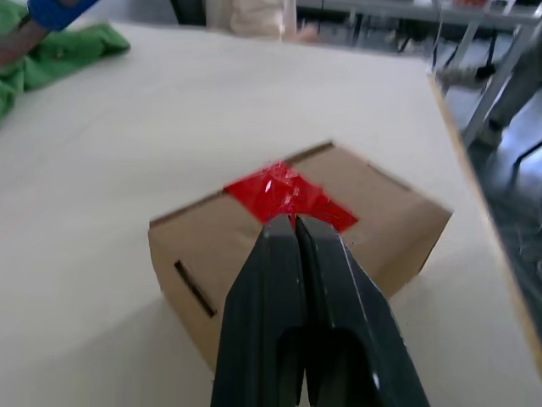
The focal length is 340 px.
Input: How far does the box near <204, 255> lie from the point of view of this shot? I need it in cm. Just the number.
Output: 14.0
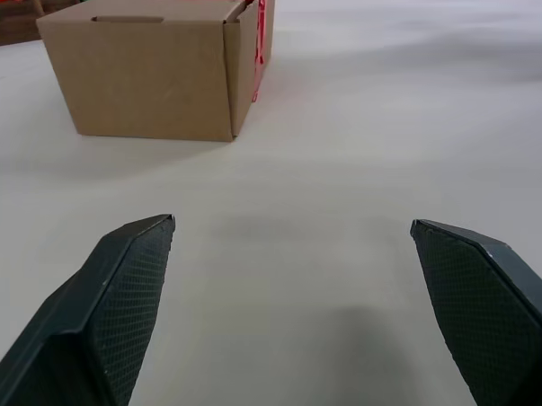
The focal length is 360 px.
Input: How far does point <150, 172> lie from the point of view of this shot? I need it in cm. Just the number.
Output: 16.3
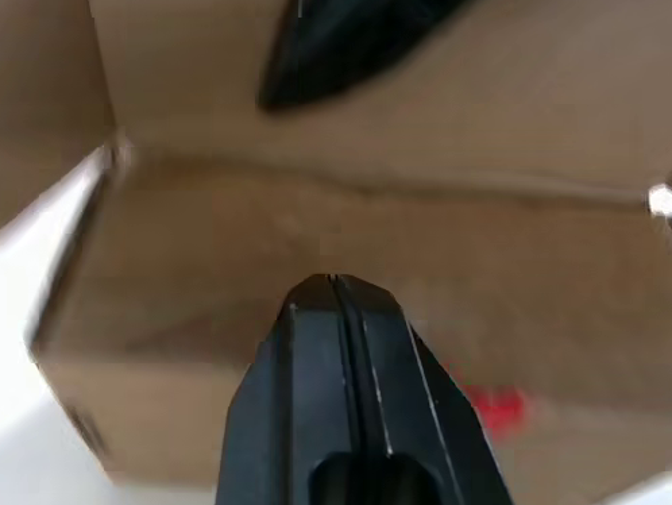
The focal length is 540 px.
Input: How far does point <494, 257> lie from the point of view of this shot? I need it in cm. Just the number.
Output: 13.1
